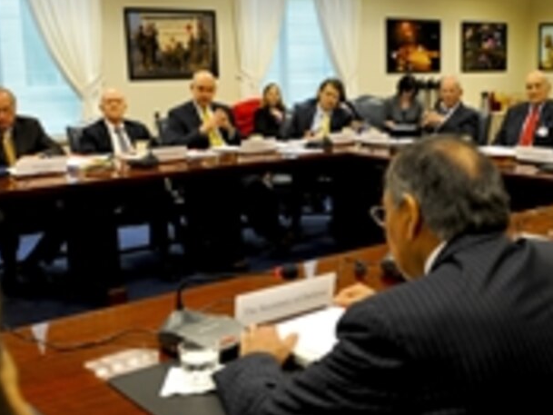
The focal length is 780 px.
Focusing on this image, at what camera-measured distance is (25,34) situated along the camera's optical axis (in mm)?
7134

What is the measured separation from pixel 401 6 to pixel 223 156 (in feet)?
17.4

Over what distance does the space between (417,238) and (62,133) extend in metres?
6.36

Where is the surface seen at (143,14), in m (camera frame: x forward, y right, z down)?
(7.57, -1.23, -1.80)

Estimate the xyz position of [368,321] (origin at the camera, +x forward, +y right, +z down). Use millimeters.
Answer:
(1136, 135, 167)

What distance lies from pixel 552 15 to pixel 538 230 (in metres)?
9.18

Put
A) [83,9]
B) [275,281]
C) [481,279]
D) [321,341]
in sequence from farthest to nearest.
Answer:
[83,9], [275,281], [321,341], [481,279]

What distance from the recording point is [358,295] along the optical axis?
192 cm

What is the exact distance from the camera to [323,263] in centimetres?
234

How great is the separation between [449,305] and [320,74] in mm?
8134

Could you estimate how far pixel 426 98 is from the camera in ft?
31.4

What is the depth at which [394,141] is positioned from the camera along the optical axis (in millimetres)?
5648

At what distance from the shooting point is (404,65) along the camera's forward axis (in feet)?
31.6

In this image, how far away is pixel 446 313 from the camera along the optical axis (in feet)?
3.68

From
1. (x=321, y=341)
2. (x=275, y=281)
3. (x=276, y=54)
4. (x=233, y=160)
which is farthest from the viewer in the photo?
(x=276, y=54)

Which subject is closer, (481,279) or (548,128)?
(481,279)

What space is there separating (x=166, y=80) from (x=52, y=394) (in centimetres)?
648

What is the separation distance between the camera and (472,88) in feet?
34.3

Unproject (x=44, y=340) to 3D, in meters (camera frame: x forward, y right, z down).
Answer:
(1.81, -0.52, 0.30)

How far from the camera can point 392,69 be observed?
9.56m

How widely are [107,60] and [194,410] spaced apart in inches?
252

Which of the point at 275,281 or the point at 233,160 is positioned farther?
the point at 233,160

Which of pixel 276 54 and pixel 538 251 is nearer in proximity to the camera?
pixel 538 251
